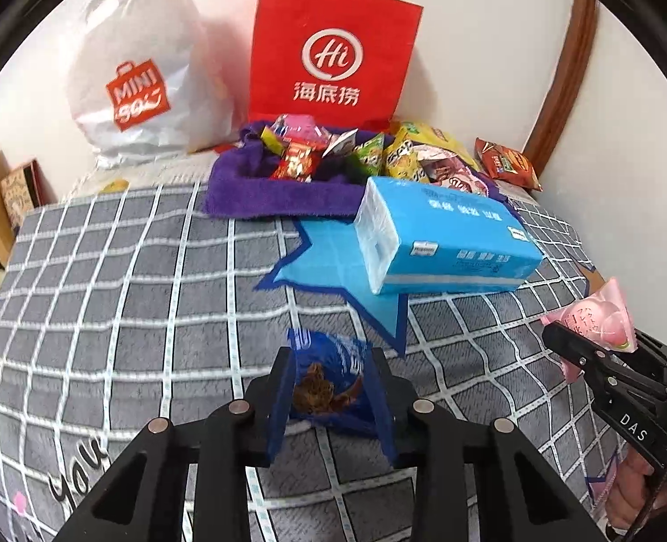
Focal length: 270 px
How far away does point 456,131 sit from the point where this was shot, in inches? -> 20.3 inches
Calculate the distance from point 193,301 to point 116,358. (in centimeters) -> 6.9 centimeters
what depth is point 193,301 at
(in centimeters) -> 16.9 centimeters
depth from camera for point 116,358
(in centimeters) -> 12.5 centimeters
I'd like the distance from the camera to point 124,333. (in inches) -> 5.4 inches
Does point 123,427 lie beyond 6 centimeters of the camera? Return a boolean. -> True
